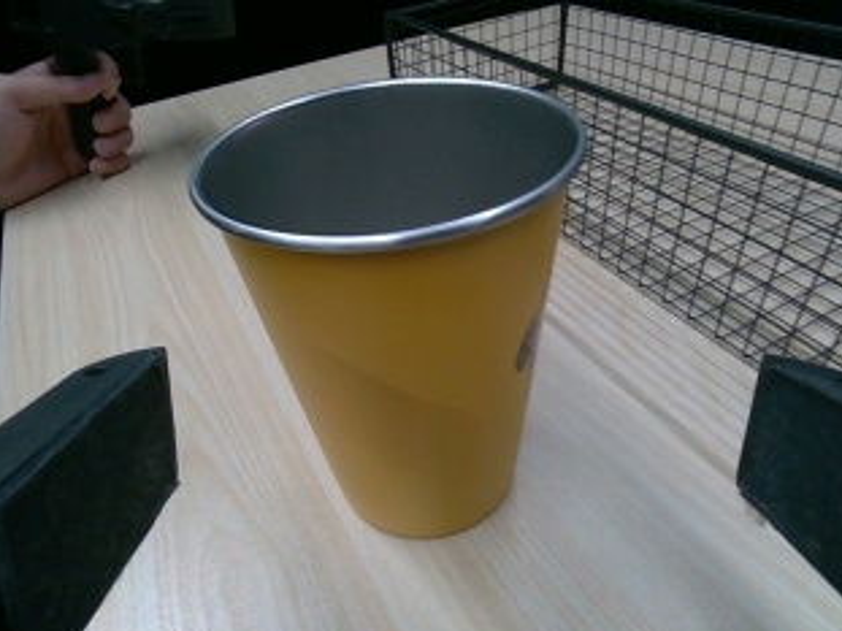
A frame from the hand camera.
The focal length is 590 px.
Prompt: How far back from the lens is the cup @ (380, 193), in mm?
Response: Approximately 176 millimeters.

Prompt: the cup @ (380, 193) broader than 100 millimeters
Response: No.

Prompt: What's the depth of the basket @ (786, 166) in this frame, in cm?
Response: Maybe 17 centimeters.

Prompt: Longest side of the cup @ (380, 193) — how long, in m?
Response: It's 0.10 meters long.

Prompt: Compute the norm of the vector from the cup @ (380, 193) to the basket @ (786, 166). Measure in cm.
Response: Best guess: 12 centimeters.

